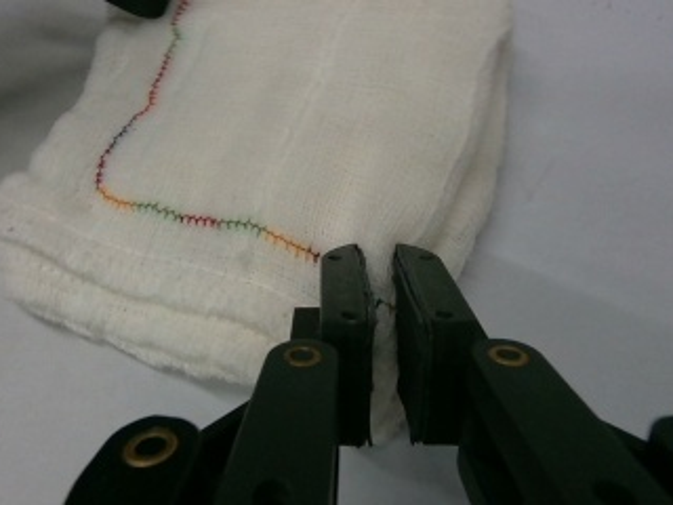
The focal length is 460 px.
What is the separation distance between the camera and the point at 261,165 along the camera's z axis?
0.112 m

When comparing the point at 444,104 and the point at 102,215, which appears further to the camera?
the point at 102,215

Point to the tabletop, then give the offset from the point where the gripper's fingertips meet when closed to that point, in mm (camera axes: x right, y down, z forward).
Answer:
(648, 190), offset (73, -23, 6)

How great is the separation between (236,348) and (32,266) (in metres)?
0.073

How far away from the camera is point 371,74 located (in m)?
0.115

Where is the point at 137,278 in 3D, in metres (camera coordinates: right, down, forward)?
(-0.048, 0.006, 0.109)

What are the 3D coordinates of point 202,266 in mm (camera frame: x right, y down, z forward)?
(-31, 3, 104)

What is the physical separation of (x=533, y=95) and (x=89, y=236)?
0.442 ft

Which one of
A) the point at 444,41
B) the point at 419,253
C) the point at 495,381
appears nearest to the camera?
the point at 495,381

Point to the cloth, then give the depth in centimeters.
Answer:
[312,127], 11.2 centimeters

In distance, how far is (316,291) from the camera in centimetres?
9.4

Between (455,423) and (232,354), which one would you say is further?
(232,354)

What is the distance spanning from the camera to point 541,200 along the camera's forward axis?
0.123 meters

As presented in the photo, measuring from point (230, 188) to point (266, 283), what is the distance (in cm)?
2.8

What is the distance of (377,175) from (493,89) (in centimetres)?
3.7

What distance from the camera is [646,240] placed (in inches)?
4.46

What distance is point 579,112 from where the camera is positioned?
132mm

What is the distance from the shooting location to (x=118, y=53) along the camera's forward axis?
0.164m

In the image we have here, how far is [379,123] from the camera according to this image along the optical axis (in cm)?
10.6
